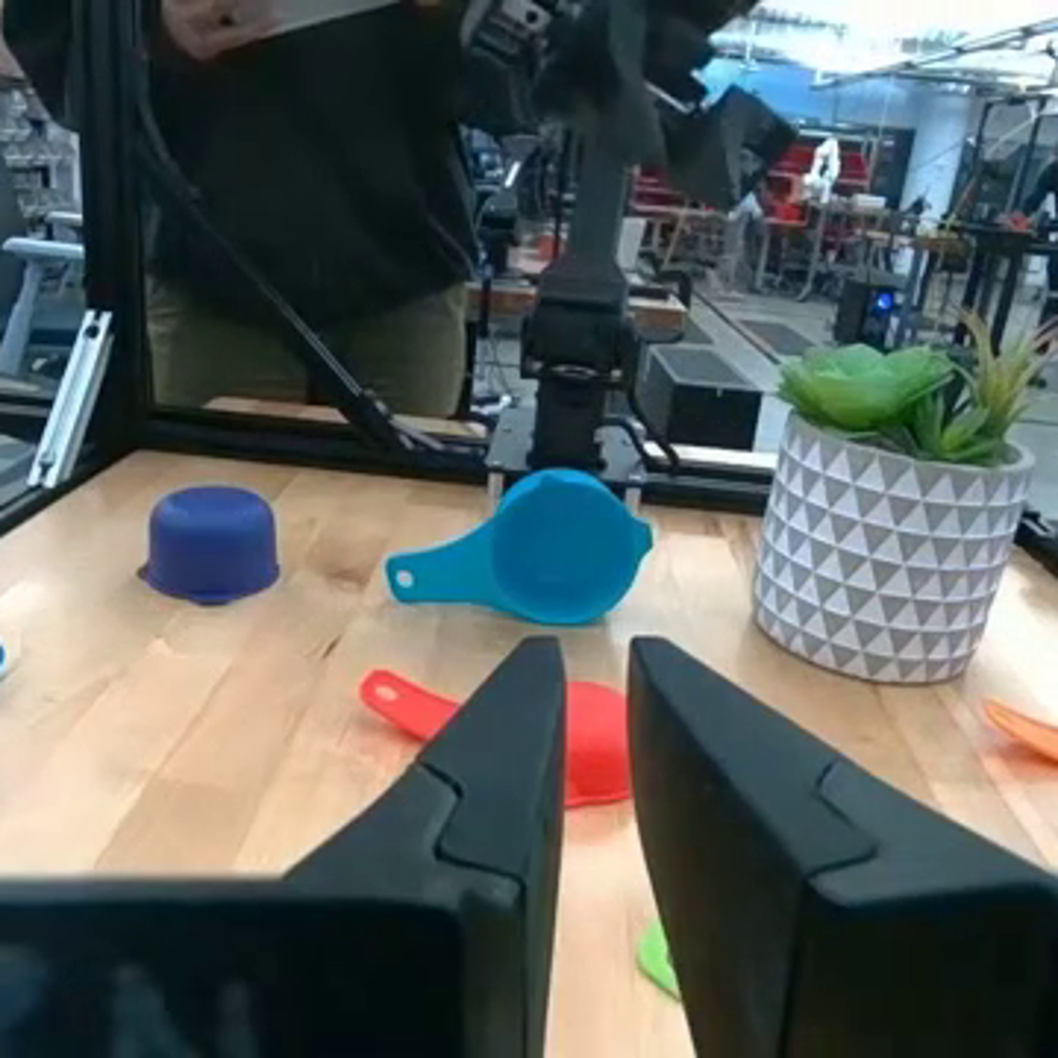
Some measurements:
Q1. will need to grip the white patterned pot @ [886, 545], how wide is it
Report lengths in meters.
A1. About 0.124m

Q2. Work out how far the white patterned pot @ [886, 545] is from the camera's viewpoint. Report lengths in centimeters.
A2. About 48.9cm

